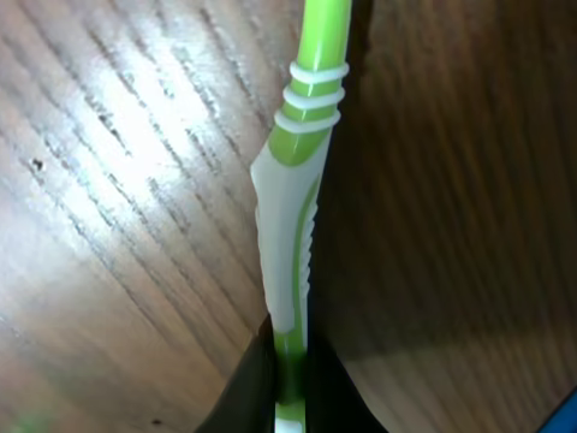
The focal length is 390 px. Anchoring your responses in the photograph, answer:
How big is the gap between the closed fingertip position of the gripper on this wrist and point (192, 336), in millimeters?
22

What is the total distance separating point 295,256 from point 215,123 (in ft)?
0.10

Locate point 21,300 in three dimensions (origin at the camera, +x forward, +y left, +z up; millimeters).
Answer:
(95, 67, -21)

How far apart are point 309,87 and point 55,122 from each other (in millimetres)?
46

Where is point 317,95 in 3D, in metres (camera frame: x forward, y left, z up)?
(0.061, -0.005, 0.019)

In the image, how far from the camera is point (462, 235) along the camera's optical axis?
7.5 cm

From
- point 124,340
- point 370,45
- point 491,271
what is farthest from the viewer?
point 124,340

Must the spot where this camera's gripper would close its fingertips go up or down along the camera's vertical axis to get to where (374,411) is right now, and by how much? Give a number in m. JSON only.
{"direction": "down", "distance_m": 0.020}

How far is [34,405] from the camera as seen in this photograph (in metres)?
0.12

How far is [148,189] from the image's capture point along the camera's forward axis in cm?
7.5

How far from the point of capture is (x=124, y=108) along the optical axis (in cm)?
6.7

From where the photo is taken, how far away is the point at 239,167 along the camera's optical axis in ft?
0.23

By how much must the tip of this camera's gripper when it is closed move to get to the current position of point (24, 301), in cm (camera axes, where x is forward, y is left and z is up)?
(0.0, 6.3, 1.3)

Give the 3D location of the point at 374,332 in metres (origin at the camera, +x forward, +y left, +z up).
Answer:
(0.091, -0.020, -0.027)

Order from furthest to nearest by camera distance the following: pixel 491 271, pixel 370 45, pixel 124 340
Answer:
pixel 124 340 > pixel 491 271 > pixel 370 45

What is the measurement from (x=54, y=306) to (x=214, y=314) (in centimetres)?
4.1

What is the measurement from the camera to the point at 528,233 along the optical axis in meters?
0.07

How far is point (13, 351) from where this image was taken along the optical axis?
0.11 metres

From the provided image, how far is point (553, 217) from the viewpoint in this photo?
0.234 ft

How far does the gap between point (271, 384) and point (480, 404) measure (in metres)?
0.06

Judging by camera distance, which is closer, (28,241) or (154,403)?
(28,241)

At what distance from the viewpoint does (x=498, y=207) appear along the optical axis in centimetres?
7.1

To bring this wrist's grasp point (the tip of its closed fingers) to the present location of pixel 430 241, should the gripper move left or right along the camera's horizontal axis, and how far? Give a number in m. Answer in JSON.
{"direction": "right", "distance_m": 0.030}

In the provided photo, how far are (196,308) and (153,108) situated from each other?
0.05 meters

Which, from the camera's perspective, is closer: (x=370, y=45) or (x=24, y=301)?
(x=370, y=45)

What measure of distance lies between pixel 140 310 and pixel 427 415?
82mm
